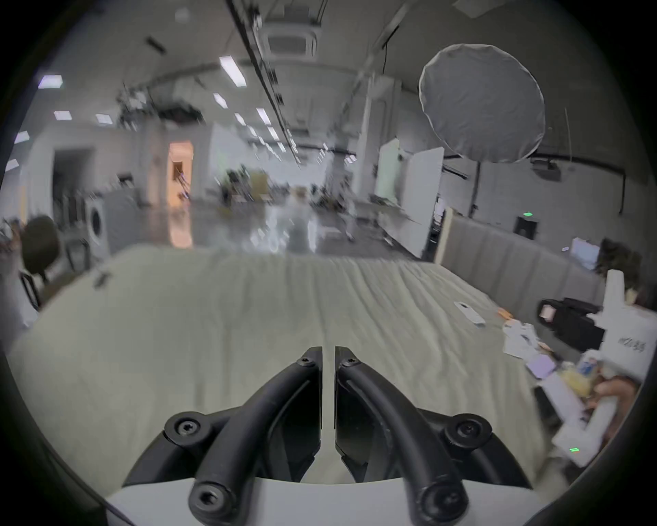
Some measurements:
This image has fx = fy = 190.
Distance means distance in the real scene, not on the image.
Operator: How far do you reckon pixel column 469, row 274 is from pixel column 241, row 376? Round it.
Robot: Roughly 113 cm.
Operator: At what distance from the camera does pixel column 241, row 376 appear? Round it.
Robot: It's 32 cm away.
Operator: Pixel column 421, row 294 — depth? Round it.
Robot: It's 75 cm away.
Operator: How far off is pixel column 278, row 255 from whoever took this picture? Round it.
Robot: Around 96 cm.
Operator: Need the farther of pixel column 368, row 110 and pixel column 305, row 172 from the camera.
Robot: Pixel column 305, row 172.
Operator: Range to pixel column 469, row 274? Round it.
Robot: Maybe 91 cm.
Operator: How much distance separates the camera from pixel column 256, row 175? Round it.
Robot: About 602 cm.
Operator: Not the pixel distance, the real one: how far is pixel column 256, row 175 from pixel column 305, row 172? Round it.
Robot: I'd say 187 cm.
